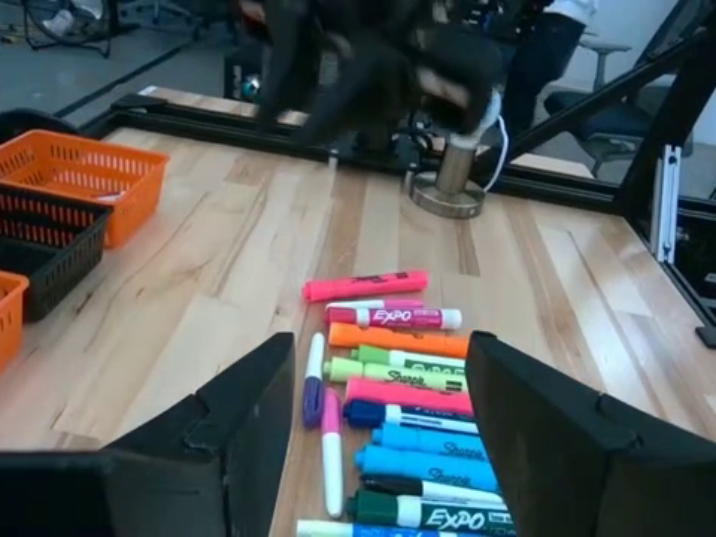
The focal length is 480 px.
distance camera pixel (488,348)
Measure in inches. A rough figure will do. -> 4 inches
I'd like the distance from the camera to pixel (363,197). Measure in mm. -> 613 millimetres
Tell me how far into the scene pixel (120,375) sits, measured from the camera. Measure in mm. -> 332 millimetres
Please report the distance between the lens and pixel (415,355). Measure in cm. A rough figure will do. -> 37 centimetres
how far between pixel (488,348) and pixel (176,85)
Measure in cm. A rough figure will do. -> 361 centimetres
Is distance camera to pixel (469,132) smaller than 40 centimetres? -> yep
